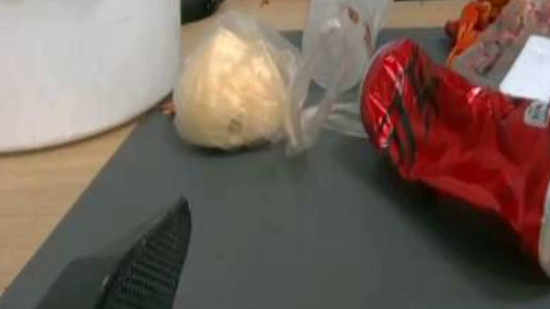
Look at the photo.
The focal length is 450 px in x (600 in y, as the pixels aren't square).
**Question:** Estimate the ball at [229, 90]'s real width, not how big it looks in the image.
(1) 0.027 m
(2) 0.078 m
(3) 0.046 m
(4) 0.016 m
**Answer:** 2

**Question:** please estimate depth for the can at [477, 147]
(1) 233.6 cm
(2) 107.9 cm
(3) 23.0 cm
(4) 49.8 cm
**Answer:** 3

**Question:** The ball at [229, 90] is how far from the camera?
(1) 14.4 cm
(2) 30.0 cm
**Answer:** 2

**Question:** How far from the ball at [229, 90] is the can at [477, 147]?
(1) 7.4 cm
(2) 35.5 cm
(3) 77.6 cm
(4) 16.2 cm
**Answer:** 4

